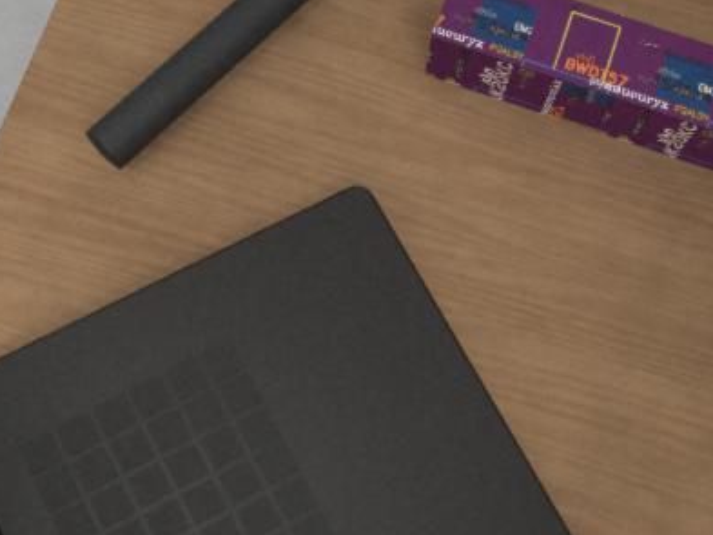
The spot at (314, 280) is at a depth of 0.497 meters.
From where the picture was taken, the spot at (93, 64) is about 0.547 meters away.
The spot at (220, 349) sits 0.484 meters from the camera.
